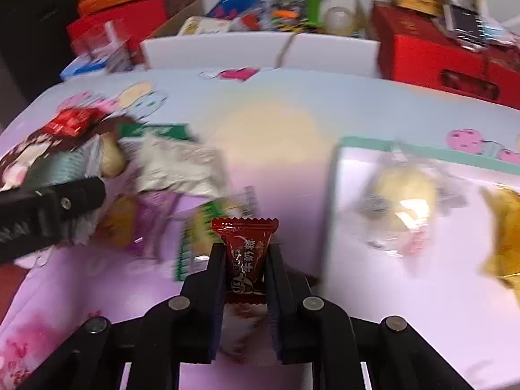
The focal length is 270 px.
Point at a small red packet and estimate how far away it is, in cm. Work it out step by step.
Pixel: (245, 237)
Edges: (243, 302), (245, 218)
Size in pixels = √((245 − 243)² + (302 − 218)²) = 84 px
True size ≈ 3.6 cm
Distance = focal length × true size / size in pixels = 270 × 3.6 / 84 = 11.6 cm
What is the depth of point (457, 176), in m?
0.218
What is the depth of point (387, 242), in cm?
18.6
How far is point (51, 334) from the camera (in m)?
0.169
